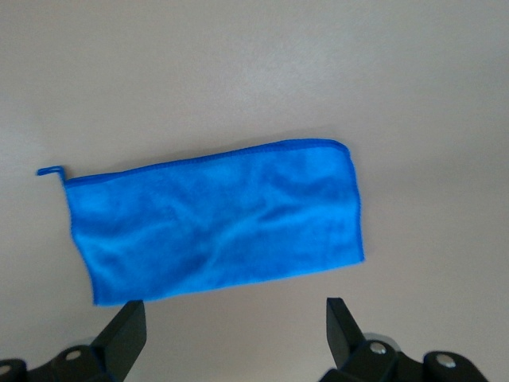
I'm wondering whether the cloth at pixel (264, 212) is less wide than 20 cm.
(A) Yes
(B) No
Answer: (A)
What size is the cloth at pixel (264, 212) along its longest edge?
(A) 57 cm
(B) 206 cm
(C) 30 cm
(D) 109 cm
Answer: (C)
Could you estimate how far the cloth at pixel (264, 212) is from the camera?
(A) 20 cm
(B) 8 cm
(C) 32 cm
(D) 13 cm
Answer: (C)
